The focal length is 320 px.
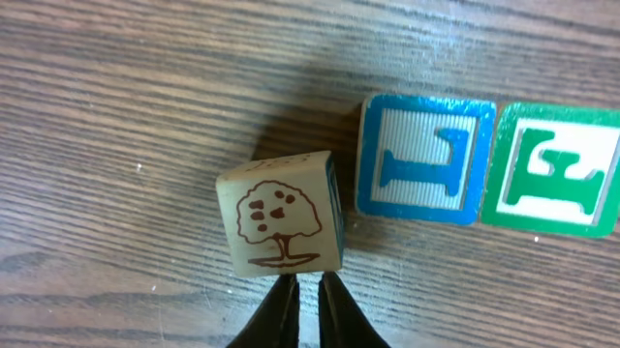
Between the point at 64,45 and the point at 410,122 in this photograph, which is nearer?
the point at 410,122

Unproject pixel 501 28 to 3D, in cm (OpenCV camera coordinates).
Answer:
(5.9, -4.4, 9.4)

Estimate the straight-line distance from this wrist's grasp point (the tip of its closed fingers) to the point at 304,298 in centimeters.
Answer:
2.9

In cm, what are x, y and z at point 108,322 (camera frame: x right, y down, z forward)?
(-8.6, 6.5, 13.5)

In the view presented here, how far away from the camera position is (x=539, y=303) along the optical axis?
0.358ft

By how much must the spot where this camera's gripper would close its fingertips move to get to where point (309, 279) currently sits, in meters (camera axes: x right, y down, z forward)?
(0.001, 0.006, 0.024)

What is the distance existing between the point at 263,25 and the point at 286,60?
14 mm

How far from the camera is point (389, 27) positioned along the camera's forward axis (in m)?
0.098

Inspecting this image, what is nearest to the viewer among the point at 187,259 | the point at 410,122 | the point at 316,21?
the point at 410,122

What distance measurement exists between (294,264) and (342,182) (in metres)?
0.037

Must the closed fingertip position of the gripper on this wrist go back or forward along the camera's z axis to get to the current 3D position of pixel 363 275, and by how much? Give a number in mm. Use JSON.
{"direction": "forward", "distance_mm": 21}

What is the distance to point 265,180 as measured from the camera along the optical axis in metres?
0.080

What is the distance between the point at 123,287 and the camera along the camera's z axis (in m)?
0.131

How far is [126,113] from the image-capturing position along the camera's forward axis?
115mm

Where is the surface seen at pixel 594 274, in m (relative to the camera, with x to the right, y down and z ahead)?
(0.097, 0.034, 0.105)

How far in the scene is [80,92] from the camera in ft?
0.382

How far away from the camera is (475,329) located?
114 millimetres

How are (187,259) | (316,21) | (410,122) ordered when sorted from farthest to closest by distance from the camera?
(187,259), (316,21), (410,122)

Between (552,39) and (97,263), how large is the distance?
0.599 feet

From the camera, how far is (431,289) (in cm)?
11.3

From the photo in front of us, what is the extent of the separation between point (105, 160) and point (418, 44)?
120mm

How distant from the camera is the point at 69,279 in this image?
133 millimetres

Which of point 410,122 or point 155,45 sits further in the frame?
point 155,45

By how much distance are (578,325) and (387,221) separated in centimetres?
7.6

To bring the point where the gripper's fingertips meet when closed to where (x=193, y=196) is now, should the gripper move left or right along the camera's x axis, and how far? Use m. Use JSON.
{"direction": "left", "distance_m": 0.043}

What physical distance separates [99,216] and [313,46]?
0.106 meters
